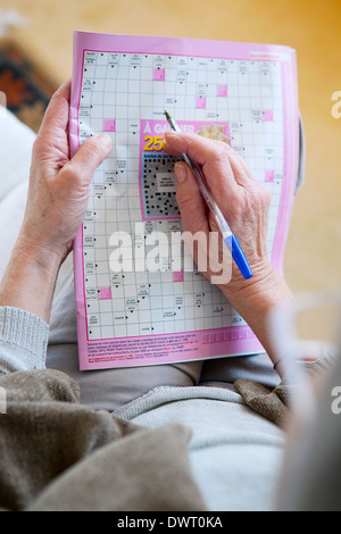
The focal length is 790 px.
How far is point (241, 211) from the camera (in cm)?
61.1
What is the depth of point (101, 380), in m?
0.60
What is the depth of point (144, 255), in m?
0.63
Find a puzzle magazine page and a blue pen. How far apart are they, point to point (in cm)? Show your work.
Puzzle magazine page: pixel (147, 186), depth ≈ 62.8 cm
Blue pen: pixel (216, 211), depth ≈ 60.7 cm
Gap in the image plane ≈ 5.8 cm
Depth gap = 62.8 − 60.7 = 2.1 cm
Total distance = √(gap in the image plane² + depth gap²) = √(5.8² + 2.1²) = 6.2 cm
